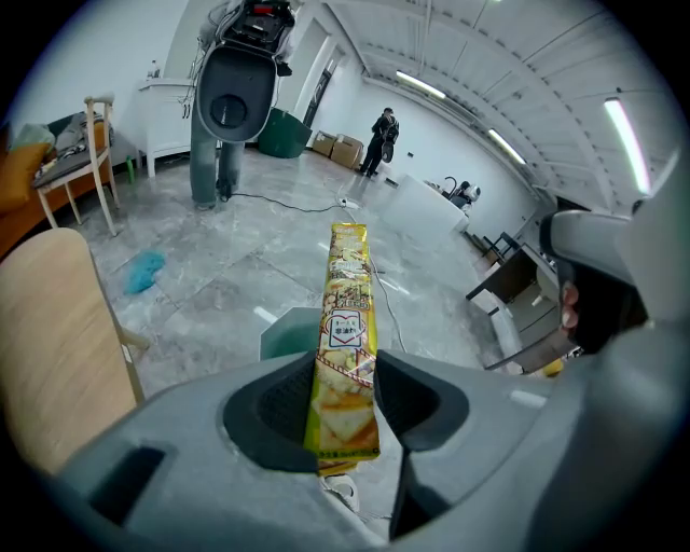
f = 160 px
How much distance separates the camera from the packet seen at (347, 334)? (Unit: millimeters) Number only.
96
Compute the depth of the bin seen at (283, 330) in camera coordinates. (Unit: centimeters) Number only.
32.9
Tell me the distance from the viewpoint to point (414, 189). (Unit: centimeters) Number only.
146.9
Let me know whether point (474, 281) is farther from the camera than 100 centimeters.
Yes
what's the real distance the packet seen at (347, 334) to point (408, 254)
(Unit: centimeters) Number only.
145.9
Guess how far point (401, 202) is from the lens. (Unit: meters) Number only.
1.590
